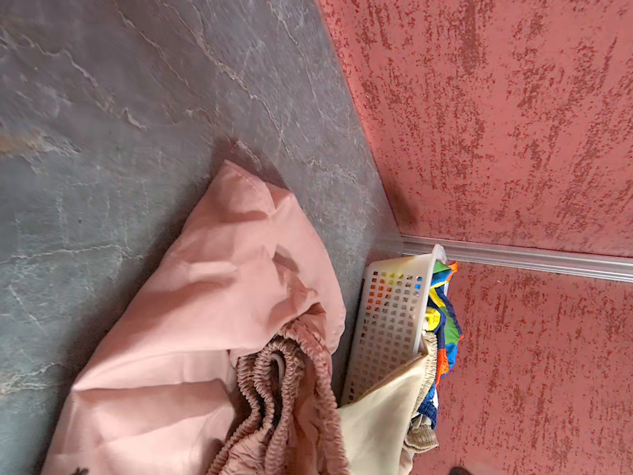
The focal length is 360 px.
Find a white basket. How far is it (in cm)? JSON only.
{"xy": [396, 281], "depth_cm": 53.7}
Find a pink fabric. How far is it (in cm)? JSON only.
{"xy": [245, 272], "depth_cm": 24.0}
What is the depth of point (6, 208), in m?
0.148
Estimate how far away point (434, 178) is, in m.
0.588
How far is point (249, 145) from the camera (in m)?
0.278
